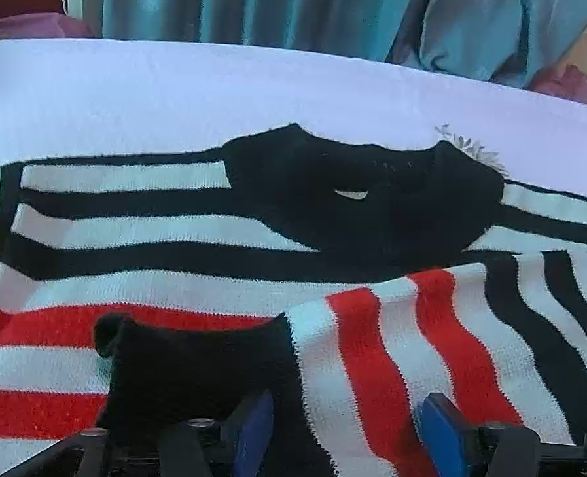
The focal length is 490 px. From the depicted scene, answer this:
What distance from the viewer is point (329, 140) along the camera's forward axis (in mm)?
272

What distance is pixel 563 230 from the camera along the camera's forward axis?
0.787 feet

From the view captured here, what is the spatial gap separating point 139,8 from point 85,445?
138.2 centimetres

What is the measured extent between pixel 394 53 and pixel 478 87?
0.955 m

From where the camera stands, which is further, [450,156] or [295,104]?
[295,104]

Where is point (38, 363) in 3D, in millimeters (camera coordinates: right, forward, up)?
(-84, 140, -38)

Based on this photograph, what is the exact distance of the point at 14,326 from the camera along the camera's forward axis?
15.0 centimetres

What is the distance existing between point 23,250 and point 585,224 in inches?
11.15

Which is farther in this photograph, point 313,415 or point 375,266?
point 375,266

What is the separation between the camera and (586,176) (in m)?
0.304

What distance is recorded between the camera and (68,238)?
0.187m

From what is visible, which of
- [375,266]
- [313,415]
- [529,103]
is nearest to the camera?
[313,415]

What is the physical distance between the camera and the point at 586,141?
1.155ft

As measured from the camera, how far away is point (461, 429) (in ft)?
0.321

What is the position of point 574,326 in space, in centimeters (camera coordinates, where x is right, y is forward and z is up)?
(11.6, 17.7, -3.5)

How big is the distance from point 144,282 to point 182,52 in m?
0.262

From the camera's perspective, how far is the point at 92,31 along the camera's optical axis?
1250 millimetres

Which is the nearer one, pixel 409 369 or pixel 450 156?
pixel 409 369

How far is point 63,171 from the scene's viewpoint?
0.221 meters

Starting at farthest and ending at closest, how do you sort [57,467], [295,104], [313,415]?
[295,104], [313,415], [57,467]

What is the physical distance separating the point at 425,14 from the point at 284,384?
126.2cm

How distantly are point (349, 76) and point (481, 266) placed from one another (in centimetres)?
22.0

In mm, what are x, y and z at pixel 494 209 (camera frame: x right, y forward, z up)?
(105, 243, 16)
